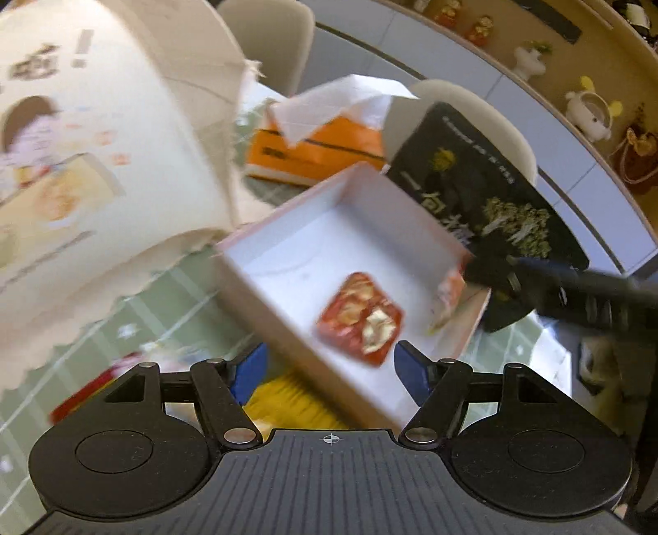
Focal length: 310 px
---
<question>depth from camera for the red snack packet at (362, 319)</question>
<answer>Estimated at 26.8 centimeters.</answer>
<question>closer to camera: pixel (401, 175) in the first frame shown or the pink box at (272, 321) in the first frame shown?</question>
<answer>Closer: the pink box at (272, 321) in the first frame shown</answer>
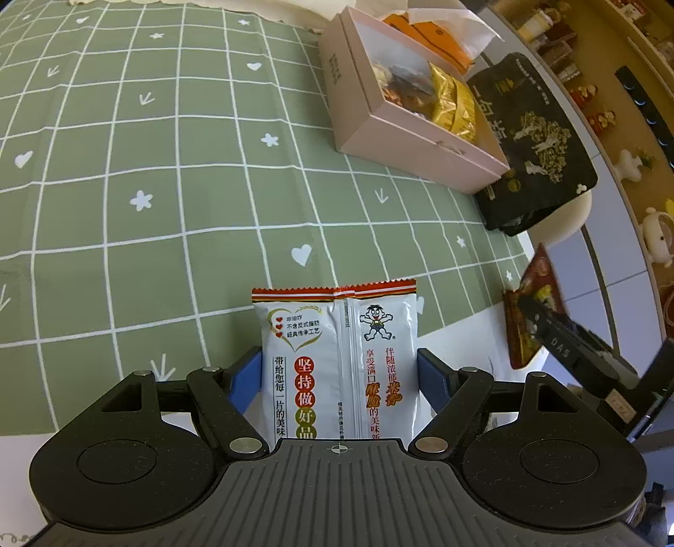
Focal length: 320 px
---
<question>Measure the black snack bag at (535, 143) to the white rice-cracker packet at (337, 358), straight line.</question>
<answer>My estimate is 36.3 centimeters.</answer>
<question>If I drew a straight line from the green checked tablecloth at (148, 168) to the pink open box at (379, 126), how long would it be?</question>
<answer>The distance is about 18.0 centimeters.</answer>
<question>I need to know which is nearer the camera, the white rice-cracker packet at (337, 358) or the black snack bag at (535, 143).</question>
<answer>The white rice-cracker packet sits closer.</answer>
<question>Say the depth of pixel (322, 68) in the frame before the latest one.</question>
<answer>Around 105.4 centimeters.</answer>
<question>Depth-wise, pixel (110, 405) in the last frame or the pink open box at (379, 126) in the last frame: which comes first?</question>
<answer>Pixel (110, 405) in the last frame.</answer>
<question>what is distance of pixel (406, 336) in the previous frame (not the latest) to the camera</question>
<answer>It's about 29.0 centimeters away.</answer>
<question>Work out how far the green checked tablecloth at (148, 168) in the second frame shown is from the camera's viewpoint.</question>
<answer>I'd estimate 17.1 centimeters.</answer>
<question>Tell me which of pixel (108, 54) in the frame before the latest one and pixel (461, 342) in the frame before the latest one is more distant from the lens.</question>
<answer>Pixel (461, 342) in the frame before the latest one, by depth.</answer>
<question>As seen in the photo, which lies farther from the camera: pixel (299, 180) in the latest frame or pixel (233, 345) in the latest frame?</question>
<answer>It would be pixel (299, 180) in the latest frame.</answer>
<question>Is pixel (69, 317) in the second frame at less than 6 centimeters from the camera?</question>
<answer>no</answer>
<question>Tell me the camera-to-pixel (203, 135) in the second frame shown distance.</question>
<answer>I'd say 20.0 centimeters.</answer>
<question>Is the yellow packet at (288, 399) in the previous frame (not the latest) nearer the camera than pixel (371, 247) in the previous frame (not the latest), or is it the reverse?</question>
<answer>The yellow packet at (288, 399) in the previous frame (not the latest), by the look of it.</answer>
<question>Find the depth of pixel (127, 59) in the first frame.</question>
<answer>Roughly 15.0 centimeters.</answer>
